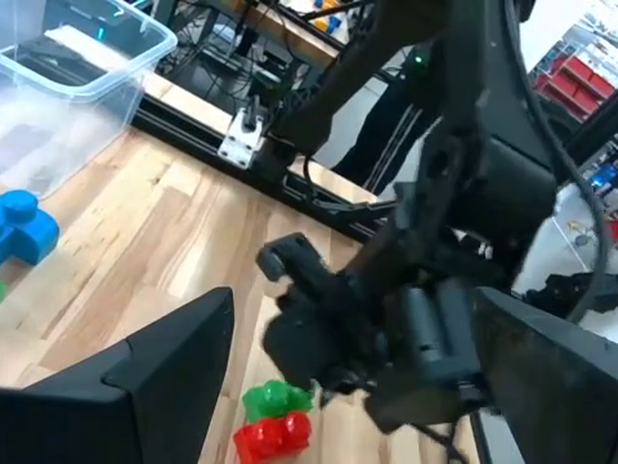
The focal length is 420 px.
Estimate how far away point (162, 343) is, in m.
0.072
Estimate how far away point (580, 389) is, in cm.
6.8
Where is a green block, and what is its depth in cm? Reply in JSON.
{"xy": [271, 400], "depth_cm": 38.3}
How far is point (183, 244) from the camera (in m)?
0.505
